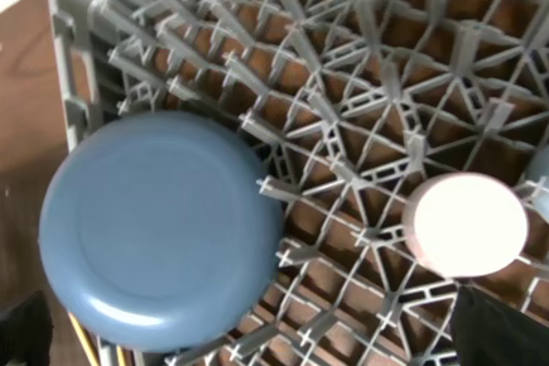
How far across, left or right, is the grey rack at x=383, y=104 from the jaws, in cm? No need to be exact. Right: 11 centimetres
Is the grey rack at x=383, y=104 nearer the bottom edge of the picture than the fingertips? No
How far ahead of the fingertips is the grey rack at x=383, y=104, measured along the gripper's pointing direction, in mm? 271 millimetres
